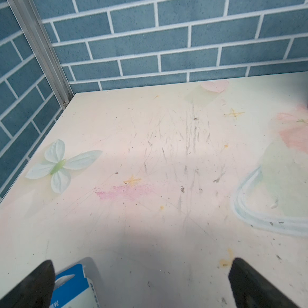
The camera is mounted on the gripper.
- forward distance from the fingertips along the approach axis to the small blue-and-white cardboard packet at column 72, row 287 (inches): 1.1
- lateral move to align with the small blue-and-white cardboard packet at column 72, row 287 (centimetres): 6.0 to the left
